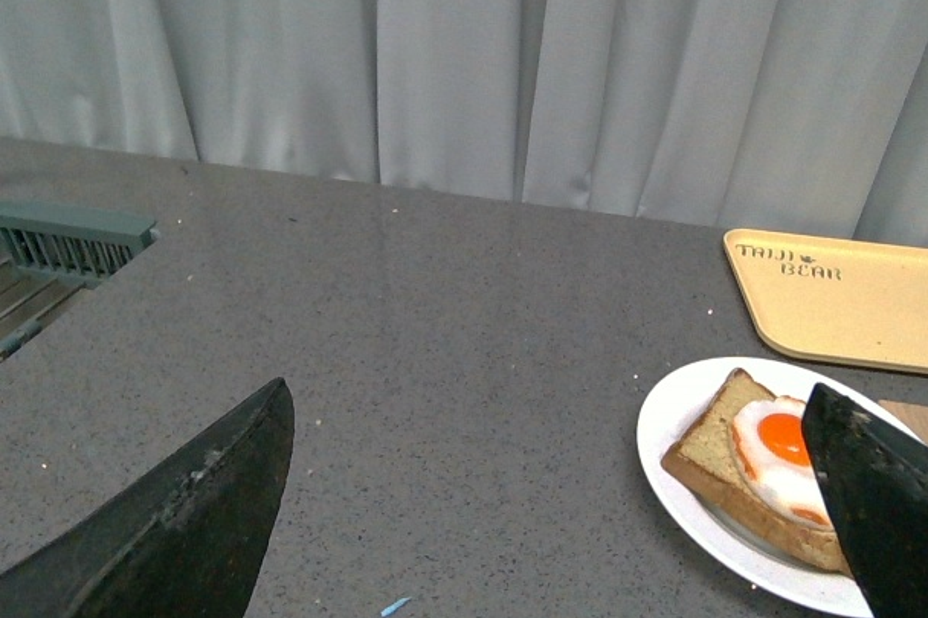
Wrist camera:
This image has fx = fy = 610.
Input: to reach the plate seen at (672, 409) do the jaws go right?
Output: yes
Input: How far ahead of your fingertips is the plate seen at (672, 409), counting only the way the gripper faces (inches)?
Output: about 10.1 inches
